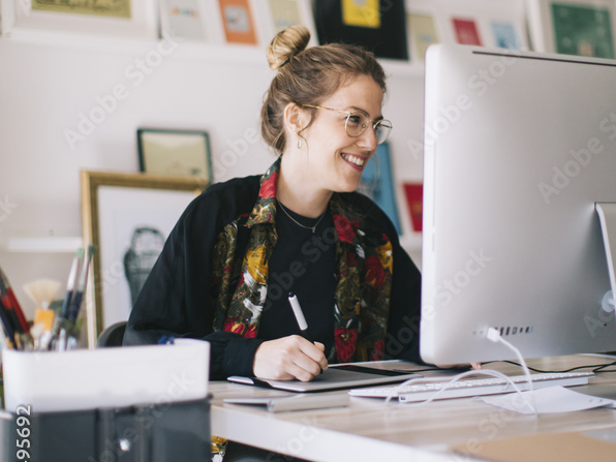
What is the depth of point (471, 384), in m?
1.38
